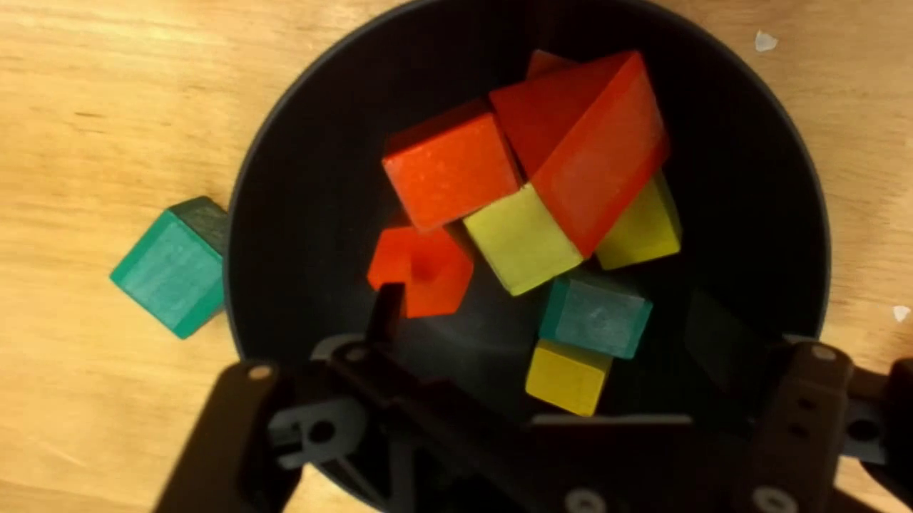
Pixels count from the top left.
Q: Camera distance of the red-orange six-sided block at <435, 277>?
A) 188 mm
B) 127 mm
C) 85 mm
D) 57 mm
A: A
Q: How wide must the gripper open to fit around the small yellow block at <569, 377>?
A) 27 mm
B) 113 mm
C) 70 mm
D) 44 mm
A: A
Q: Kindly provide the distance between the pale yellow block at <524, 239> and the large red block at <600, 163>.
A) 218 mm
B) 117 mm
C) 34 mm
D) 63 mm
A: C
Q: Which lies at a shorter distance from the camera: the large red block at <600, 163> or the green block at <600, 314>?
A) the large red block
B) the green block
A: A
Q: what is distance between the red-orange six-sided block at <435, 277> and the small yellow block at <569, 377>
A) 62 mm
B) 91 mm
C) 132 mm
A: A
